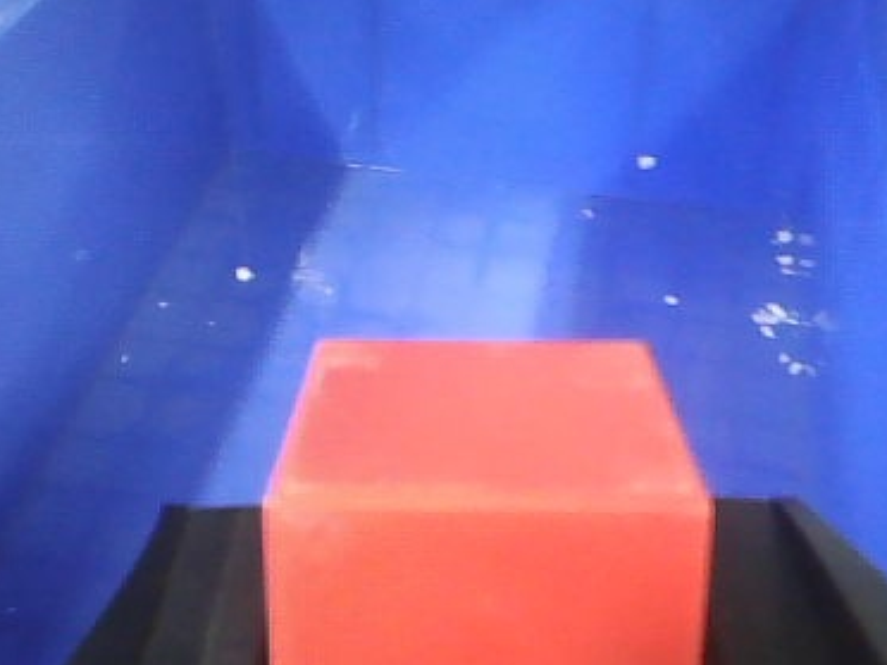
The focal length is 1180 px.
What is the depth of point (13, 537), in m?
0.444
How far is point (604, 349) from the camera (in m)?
0.114
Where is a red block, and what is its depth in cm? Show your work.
Location: (489, 506)
Opposite edges: (267, 600), (703, 604)
Apparent span = √((703 − 267)² + (604 − 600)²) = 436 px
Physical span ≈ 3.2 cm
Distance = focal length × physical span / apparent span = 1180 × 3.2 / 436 = 8.7 cm
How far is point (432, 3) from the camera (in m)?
0.574
